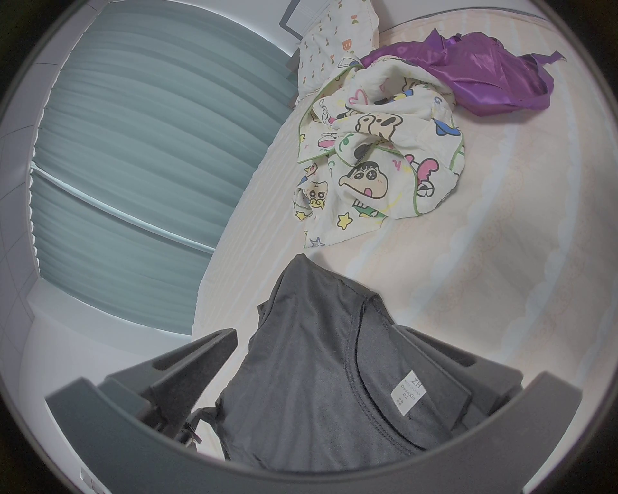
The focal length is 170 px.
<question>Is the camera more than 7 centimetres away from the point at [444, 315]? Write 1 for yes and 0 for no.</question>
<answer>1</answer>
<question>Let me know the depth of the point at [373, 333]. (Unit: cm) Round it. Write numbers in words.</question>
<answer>Fourteen centimetres</answer>
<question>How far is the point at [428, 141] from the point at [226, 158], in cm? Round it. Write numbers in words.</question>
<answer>One hundred forty-two centimetres</answer>
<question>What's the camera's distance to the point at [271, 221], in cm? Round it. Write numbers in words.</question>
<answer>Forty-three centimetres</answer>
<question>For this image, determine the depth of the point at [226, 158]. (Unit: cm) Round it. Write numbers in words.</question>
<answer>One hundred fourteen centimetres</answer>
